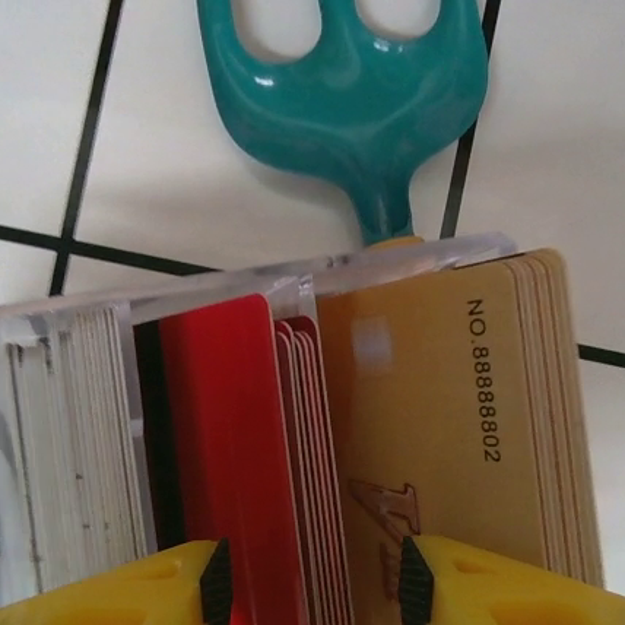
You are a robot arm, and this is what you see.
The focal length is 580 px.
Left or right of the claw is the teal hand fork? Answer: right
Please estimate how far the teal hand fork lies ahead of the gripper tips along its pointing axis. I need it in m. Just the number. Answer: 0.094
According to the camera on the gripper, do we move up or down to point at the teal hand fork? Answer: up
